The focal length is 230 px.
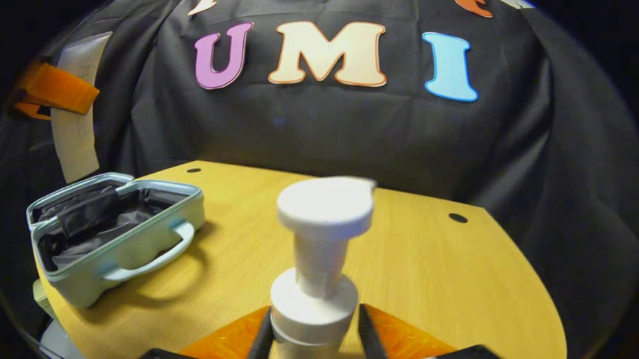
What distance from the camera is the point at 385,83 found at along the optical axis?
2.015 ft

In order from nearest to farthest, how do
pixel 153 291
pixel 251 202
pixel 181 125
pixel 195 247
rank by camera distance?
pixel 153 291
pixel 195 247
pixel 251 202
pixel 181 125

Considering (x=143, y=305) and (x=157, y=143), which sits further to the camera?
(x=157, y=143)

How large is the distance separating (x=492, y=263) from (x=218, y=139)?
0.928 meters

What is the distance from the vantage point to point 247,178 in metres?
0.665

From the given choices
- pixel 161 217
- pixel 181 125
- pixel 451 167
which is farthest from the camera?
pixel 181 125

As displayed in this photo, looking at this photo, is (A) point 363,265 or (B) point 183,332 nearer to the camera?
(B) point 183,332

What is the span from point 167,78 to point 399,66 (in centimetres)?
94.8

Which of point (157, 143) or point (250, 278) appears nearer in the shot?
point (250, 278)

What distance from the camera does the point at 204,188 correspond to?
56.3 cm

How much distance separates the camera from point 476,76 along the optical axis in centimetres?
52.2

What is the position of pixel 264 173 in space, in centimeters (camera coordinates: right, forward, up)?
(-18.1, 72.5, 2.4)

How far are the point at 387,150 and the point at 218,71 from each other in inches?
27.10

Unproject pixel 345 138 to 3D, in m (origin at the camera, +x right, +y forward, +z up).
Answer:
(0.082, 0.689, 0.149)

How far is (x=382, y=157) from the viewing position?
67.9 cm

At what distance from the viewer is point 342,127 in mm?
682

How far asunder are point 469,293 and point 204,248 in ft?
1.403

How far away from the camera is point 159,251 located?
25.4 cm

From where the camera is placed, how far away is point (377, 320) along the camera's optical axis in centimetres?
10.2

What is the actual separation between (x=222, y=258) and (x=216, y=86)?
2.376 ft

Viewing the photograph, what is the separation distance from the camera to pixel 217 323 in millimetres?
174

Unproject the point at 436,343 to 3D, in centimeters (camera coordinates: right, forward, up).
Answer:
(5.9, 6.9, -8.7)

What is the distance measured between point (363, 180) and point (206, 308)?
608mm
